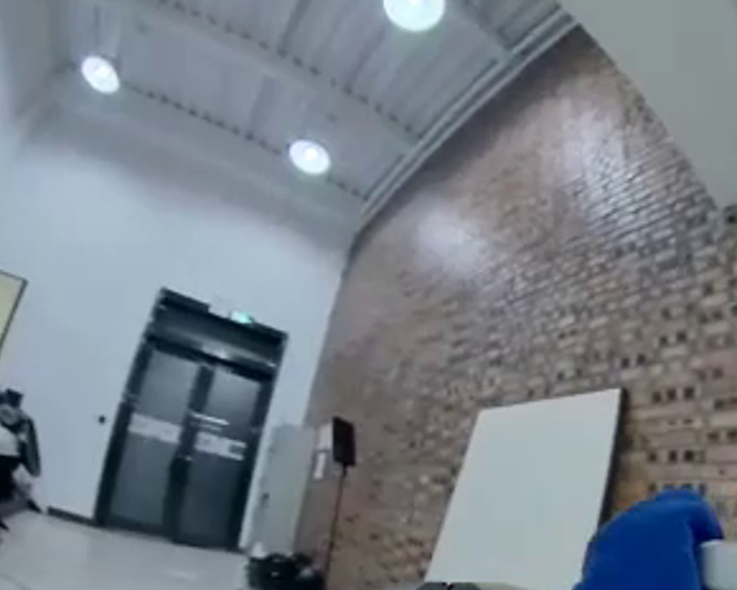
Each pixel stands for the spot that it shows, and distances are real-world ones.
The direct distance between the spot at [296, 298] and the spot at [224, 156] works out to 257 cm.
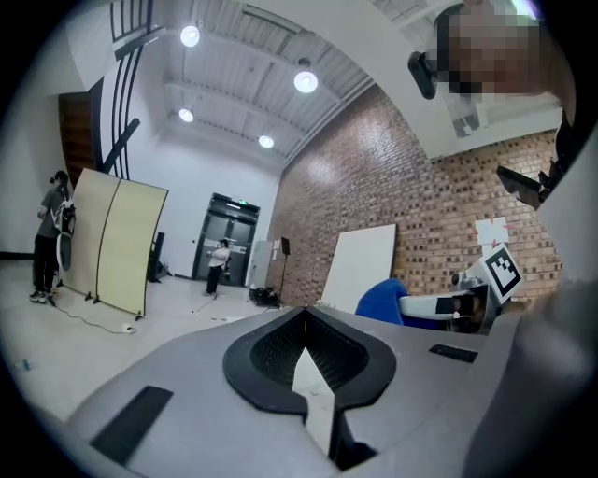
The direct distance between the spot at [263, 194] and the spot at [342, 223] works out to 445 cm.
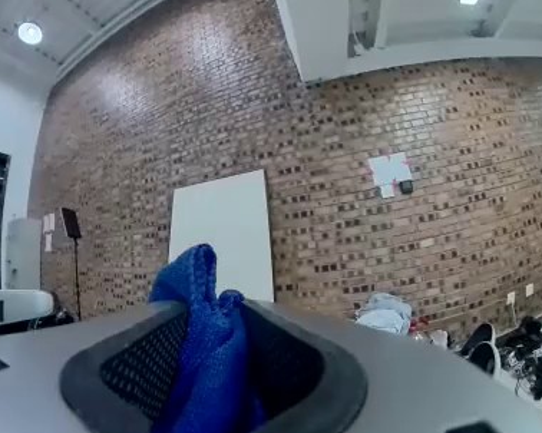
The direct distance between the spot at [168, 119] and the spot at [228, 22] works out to 149 cm.
